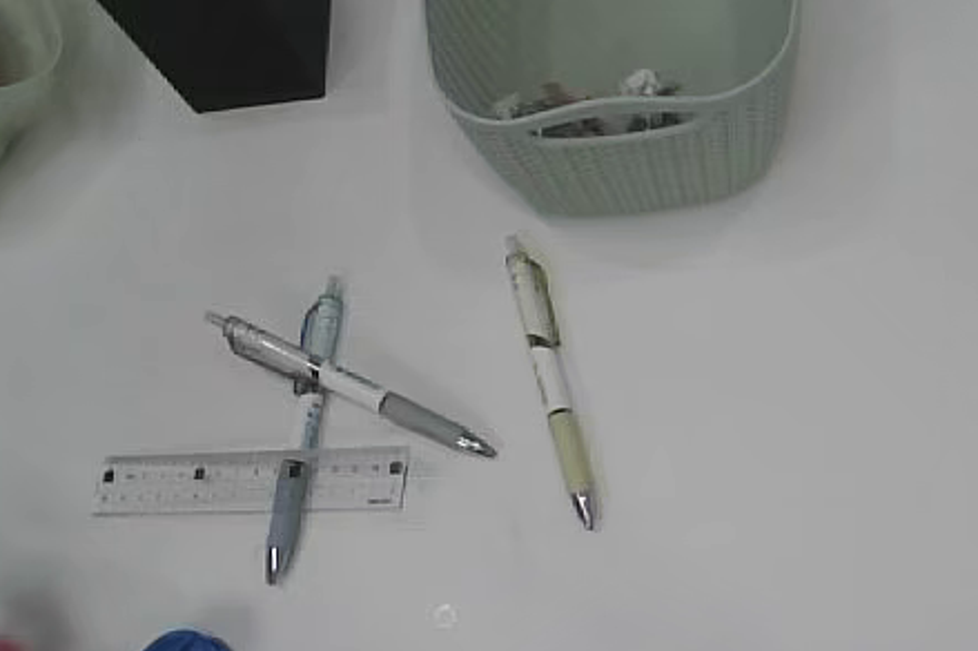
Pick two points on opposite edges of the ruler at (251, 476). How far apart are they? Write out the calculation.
Real span ≈ 2.8 cm
Endpoints: (251, 454), (252, 512)
Apparent span = √((252 − 251)² + (512 − 454)²) = 58 px
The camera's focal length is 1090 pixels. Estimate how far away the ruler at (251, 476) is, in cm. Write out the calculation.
Depth = focal length × real span / apparent span = 1090 × 2.8 / 58 = 52.6 cm
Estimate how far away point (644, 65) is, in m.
0.539
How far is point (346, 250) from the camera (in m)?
0.537
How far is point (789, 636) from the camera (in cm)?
44.6
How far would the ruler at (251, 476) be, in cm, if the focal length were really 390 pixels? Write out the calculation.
Depth = focal length × real span / apparent span = 390 × 2.8 / 58 = 18.8 cm
